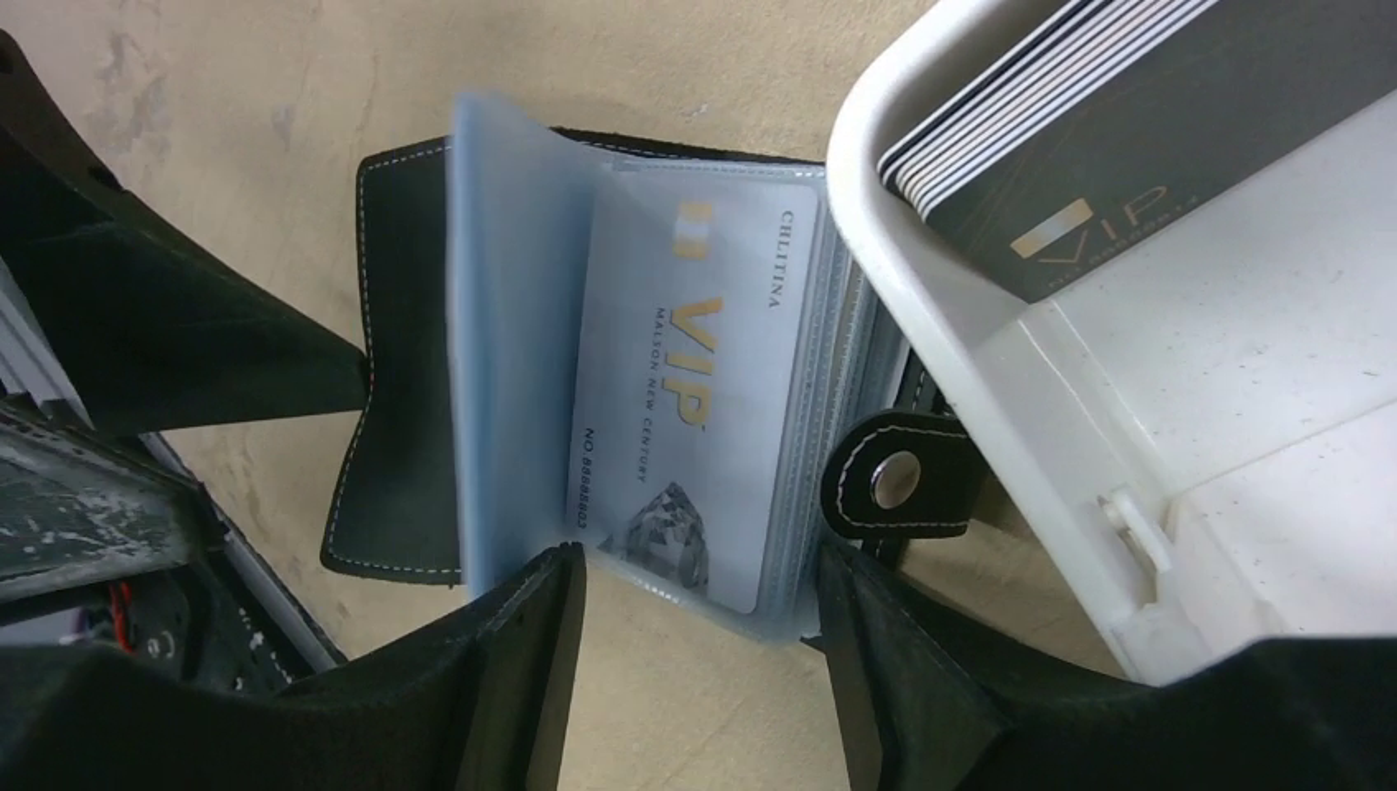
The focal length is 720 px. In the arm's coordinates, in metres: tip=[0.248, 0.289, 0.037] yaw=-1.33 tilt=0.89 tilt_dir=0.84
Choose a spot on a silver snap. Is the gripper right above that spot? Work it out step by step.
Silver snap: pixel (900, 468)
Going straight down, the gripper lands at: (707, 576)
Gap right in the picture ~ 0.041 m
Gap up in the picture ~ 0.026 m
Picture right, in the arm's axes = (cos(yaw), sin(yaw)) = (cos(-1.33), sin(-1.33)) = (0.238, -0.971)
Picture up, in the arm's axes = (-sin(yaw), cos(yaw)) = (0.971, 0.238)
Move = gap right * picture right + gap up * picture up = 0.041 * (0.238, -0.971) + 0.026 * (0.971, 0.238) = (0.035, -0.034) m
New position = tip + move = (0.248, 0.289) + (0.035, -0.034) = (0.283, 0.255) m
Distance to move = sqrt(0.035**2 + (-0.034)**2) = 0.049 m
Lined up (within 0.02 m)? 0.049 >= 0.02, so no
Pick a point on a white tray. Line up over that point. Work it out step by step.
White tray: pixel (1172, 396)
Going straight down, the gripper lands at: (707, 576)
Gap right in the picture ~ 0.080 m
Gap up in the picture ~ 0.038 m
Picture right, in the arm's axes = (cos(yaw), sin(yaw)) = (cos(-1.33), sin(-1.33)) = (0.238, -0.971)
Picture up, in the arm's axes = (-sin(yaw), cos(yaw)) = (0.971, 0.238)
Move = gap right * picture right + gap up * picture up = 0.080 * (0.238, -0.971) + 0.038 * (0.971, 0.238) = (0.056, -0.069) m
New position = tip + move = (0.248, 0.289) + (0.056, -0.069) = (0.304, 0.220) m
Distance to move = sqrt(0.056**2 + (-0.069)**2) = 0.089 m
Lined up already (within 0.02 m)? 0.089 >= 0.02, so no
